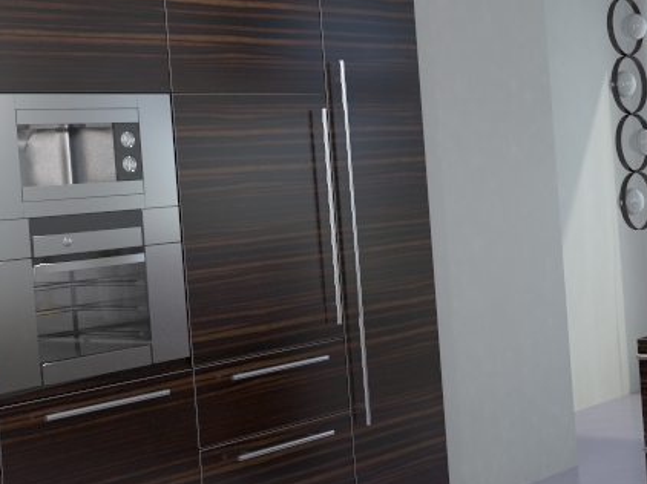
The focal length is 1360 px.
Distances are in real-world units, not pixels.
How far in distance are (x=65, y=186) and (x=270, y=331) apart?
41.9 inches

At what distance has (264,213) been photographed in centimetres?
530

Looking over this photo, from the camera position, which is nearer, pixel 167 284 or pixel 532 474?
pixel 167 284

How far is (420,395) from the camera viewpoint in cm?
594

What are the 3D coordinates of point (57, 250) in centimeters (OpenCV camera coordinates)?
(-87, 3, 464)

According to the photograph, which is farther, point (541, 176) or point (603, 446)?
point (603, 446)

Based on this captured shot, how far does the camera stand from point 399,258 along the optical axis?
19.2 ft

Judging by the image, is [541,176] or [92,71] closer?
[92,71]

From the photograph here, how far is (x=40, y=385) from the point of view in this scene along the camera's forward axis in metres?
4.58

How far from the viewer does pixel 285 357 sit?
537 centimetres

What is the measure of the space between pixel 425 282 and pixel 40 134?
1870 mm

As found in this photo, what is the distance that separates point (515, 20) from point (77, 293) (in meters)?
2.90

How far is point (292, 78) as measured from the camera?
543 centimetres

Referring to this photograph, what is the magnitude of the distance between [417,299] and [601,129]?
10.7ft

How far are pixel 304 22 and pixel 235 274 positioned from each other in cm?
108

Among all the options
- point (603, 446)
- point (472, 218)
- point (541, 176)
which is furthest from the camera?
point (603, 446)

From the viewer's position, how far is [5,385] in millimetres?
4488

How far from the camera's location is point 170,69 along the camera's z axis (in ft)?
16.4

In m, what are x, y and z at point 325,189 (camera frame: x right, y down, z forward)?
(0.01, -0.22, 5.55)

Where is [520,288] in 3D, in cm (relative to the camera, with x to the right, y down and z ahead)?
(96, 23, 658)

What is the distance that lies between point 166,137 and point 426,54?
1.61 meters

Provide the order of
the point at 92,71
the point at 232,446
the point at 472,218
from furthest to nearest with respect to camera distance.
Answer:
the point at 472,218 > the point at 232,446 > the point at 92,71

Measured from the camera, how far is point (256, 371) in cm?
519
